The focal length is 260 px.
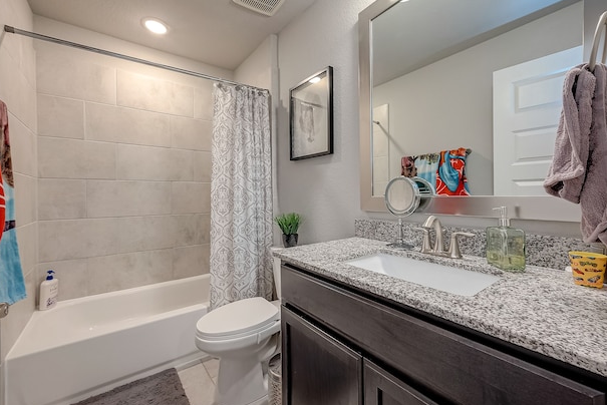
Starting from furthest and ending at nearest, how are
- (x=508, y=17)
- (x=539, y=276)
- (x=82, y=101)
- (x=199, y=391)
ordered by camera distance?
(x=82, y=101) → (x=199, y=391) → (x=508, y=17) → (x=539, y=276)

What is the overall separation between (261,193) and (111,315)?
1.51 metres

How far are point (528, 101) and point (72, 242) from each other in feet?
9.01

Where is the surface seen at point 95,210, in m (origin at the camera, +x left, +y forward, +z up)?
(1.62, 2.02, -0.06)

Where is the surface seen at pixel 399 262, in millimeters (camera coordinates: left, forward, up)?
(-387, 1078, -239)

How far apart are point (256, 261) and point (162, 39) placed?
75.7 inches

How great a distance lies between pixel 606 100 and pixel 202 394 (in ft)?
6.79

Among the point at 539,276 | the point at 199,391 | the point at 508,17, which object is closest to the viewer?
the point at 539,276

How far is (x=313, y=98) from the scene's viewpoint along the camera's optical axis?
5.56ft

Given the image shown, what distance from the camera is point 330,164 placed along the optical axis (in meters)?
1.61

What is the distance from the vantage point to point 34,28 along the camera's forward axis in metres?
1.78

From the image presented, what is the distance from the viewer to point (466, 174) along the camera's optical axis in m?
1.03

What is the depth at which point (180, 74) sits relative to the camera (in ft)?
7.69

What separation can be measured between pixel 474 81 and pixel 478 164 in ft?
1.04

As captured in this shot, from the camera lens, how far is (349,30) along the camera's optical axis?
1462 millimetres

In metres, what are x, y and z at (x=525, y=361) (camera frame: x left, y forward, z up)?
(-0.37, 0.46, -0.27)

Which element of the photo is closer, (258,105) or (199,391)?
(199,391)

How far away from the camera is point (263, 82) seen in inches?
85.5

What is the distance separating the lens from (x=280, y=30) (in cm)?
200

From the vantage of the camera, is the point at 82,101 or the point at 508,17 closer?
the point at 508,17

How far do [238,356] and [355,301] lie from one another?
0.95 metres

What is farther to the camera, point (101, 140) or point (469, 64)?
point (101, 140)

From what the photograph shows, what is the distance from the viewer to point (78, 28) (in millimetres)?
1937
